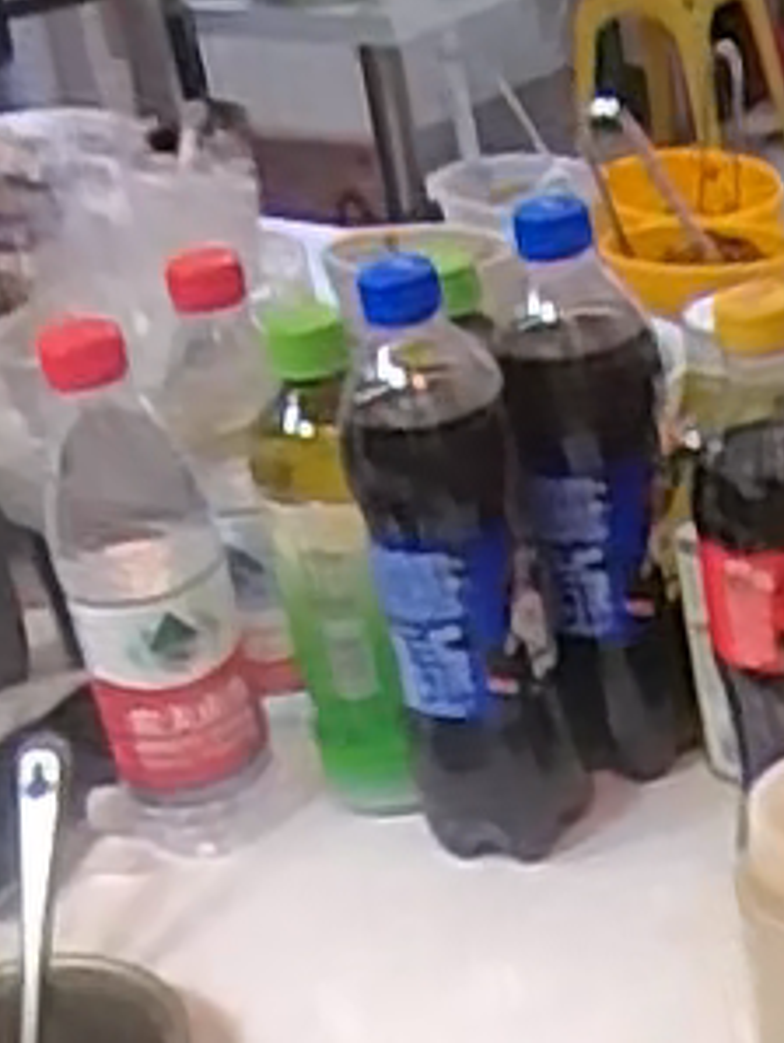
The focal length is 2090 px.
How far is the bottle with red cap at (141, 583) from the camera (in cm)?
83.3
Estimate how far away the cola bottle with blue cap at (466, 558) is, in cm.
79.6
